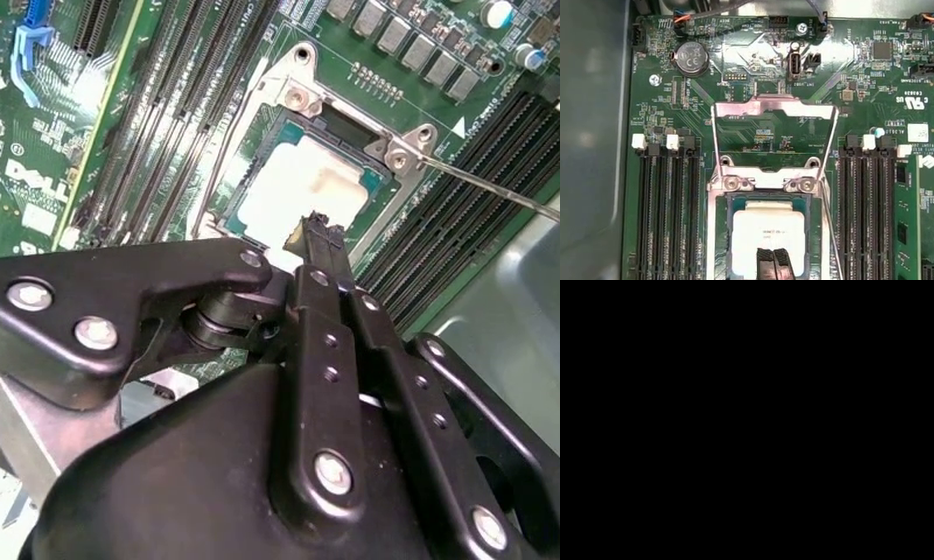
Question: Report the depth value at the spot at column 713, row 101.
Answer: around 210 millimeters

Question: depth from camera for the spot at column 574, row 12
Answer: around 150 millimeters

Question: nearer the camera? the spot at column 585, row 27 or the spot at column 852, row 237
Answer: the spot at column 585, row 27

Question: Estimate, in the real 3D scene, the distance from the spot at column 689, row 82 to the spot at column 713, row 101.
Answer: around 20 millimeters

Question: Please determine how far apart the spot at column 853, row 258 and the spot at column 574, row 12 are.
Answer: around 203 millimeters

